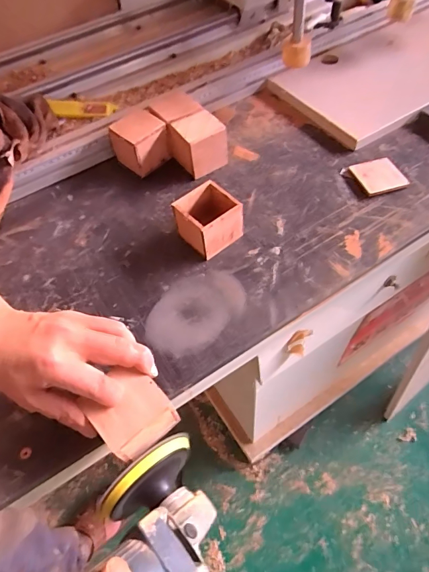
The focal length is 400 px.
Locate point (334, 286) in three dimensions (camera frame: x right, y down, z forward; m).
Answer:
(0.140, 0.000, 0.461)

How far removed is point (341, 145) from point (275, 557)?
98.1 centimetres

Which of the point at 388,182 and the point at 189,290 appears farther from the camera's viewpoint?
the point at 388,182

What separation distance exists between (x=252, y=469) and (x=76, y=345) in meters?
0.92

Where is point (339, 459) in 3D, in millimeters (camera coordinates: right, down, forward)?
(353, 487, 1111)

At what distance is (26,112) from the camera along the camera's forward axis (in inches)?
22.64

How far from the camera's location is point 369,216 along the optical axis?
52.0 centimetres

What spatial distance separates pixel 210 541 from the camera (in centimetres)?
102.2

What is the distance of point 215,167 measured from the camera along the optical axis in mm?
583

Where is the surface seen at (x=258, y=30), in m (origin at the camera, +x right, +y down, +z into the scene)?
(0.085, -0.497, 0.767)

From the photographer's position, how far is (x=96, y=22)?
30.80 inches

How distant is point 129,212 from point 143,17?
1.649 feet

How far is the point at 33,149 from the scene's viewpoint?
568 millimetres

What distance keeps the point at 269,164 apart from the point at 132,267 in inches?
10.13

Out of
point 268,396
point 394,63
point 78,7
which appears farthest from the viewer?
point 268,396

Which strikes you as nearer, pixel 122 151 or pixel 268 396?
pixel 122 151

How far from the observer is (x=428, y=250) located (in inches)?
25.04

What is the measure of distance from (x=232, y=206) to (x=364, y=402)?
981mm

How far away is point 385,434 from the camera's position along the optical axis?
3.788 ft

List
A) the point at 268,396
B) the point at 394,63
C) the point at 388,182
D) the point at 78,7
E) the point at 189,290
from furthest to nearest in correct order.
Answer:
the point at 268,396, the point at 78,7, the point at 394,63, the point at 388,182, the point at 189,290

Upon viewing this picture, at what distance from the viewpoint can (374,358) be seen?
3.650ft

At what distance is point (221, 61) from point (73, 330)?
0.62m
